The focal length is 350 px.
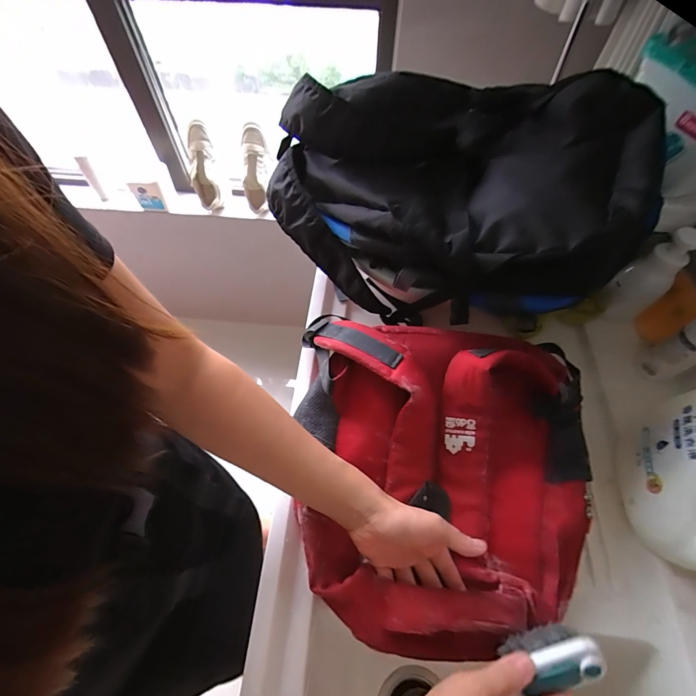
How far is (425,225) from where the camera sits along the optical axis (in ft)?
1.30

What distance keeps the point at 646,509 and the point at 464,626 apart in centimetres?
24.8

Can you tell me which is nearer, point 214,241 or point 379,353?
point 379,353

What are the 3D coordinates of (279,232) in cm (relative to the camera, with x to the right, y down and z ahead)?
(-22.9, -38.8, 117.8)

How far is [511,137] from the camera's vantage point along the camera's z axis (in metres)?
0.49

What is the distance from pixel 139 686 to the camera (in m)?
0.49

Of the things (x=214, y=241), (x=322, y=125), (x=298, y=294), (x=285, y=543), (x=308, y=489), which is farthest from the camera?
(x=298, y=294)

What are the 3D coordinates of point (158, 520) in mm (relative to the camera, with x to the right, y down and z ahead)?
(-188, 171, 348)

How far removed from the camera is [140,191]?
1.09 metres

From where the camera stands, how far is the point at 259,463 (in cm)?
34.8

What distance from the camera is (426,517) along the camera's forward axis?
1.170 ft

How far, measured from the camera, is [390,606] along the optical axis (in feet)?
1.19

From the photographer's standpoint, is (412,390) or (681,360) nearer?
(412,390)

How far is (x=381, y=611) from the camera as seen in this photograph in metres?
0.36

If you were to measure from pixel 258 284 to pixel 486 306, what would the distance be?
3.678 feet

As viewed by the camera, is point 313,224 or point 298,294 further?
point 298,294

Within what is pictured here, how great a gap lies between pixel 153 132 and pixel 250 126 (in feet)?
1.03

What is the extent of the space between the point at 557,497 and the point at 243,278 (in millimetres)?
1256

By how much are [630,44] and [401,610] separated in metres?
0.88

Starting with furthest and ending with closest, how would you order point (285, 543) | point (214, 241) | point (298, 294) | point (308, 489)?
point (298, 294) → point (214, 241) → point (285, 543) → point (308, 489)

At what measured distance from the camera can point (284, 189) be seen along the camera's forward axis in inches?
19.76

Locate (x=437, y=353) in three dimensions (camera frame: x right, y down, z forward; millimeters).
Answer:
(111, 7, 439)

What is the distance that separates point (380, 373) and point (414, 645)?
0.28 metres
